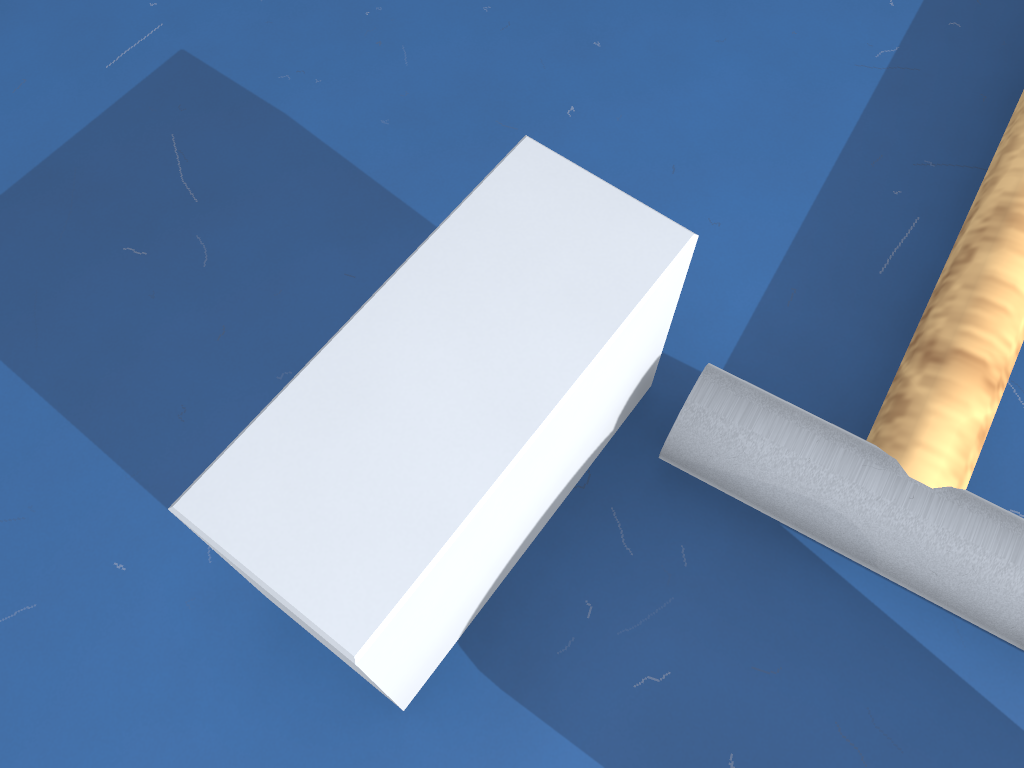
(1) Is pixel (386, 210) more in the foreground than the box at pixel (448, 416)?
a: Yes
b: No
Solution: b
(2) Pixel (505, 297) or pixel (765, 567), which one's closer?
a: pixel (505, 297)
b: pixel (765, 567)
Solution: a
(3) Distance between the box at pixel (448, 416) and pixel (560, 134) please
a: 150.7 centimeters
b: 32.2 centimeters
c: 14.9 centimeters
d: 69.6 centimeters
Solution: c
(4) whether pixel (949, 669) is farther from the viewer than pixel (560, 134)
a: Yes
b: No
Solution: b
